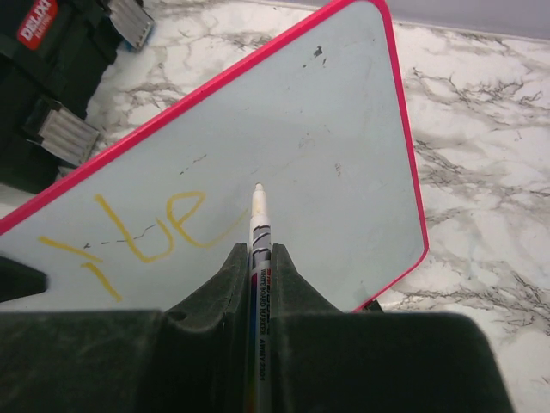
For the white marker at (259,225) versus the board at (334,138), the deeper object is the board.
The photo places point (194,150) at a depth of 20.0 centimetres.
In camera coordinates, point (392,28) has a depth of 21.6 centimetres.
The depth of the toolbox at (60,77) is 44.5 centimetres.
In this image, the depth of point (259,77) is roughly 19.5 centimetres.
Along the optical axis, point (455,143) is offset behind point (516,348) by 8.2 centimetres.
